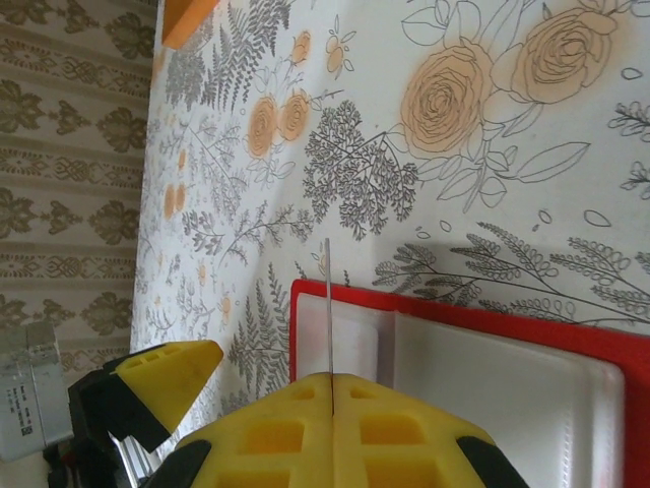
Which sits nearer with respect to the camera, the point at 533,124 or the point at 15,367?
the point at 533,124

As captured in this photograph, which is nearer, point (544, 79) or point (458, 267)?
point (544, 79)

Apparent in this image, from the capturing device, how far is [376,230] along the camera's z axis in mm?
170

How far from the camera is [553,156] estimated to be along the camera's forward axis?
0.11 m

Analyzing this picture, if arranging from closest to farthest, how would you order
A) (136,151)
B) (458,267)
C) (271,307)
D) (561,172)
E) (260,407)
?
(260,407)
(561,172)
(458,267)
(271,307)
(136,151)

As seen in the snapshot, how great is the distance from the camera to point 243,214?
0.28 m

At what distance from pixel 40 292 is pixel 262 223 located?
479mm

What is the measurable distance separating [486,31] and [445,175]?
1.94 inches

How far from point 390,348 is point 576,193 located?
8.1cm

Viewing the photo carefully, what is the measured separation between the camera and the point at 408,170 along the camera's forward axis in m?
0.16

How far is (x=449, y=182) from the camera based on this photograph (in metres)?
0.14

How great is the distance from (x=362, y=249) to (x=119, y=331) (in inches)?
22.69

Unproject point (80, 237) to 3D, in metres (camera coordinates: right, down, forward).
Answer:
(-0.363, -0.009, 0.578)

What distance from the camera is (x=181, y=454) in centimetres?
6.0

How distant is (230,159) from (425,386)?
0.748 ft

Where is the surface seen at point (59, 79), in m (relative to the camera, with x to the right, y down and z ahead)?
(-0.374, -0.228, 0.546)

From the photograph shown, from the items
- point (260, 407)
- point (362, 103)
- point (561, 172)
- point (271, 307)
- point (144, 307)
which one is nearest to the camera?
point (260, 407)

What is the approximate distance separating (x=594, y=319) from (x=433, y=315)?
0.161ft

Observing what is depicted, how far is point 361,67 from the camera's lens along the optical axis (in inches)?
7.21

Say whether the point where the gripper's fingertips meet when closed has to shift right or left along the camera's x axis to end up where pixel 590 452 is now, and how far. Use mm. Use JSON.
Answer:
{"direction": "right", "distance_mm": 63}

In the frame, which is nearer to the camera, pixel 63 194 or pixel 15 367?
pixel 15 367

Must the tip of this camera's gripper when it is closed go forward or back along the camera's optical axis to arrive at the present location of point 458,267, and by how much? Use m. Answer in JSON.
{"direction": "forward", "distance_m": 0.043}

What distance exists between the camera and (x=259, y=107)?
0.27 meters

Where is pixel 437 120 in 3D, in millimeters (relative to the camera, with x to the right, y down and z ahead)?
(41, -46, 147)

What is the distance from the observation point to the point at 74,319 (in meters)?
0.58

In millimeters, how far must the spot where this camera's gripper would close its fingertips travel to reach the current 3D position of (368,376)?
71

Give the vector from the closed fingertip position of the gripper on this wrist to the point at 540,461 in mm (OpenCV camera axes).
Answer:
(56, 23, 12)
